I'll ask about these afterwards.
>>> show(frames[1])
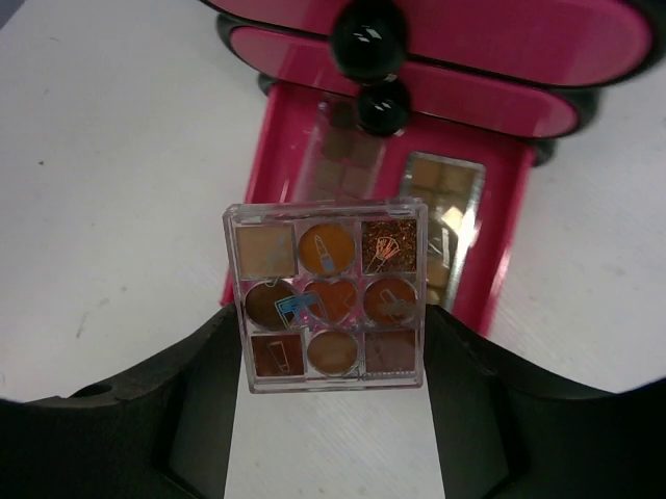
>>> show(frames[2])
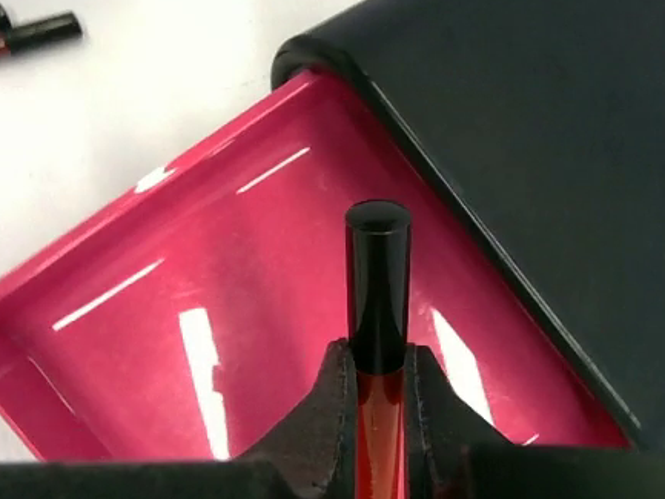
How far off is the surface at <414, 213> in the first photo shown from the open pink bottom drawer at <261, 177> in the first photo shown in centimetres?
About 17.1 cm, straight-line.
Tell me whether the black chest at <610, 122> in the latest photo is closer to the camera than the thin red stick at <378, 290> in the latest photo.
no
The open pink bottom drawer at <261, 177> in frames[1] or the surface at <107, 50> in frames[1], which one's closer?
I'd say the open pink bottom drawer at <261, 177> in frames[1].
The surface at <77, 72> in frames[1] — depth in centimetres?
The surface at <77, 72> in frames[1] sits about 35.0 cm away.
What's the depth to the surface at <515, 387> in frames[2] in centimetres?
I'd say 20.8 cm.
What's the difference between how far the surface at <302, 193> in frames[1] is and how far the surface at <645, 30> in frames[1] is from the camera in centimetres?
About 18.3 cm.
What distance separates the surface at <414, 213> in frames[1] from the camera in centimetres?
Looks like 13.2 cm.
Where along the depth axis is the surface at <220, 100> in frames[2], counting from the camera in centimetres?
About 36.1 cm.
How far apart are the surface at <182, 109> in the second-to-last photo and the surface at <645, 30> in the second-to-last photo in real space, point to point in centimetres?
roughly 30.7 cm
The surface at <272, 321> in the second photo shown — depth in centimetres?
20.9 cm.
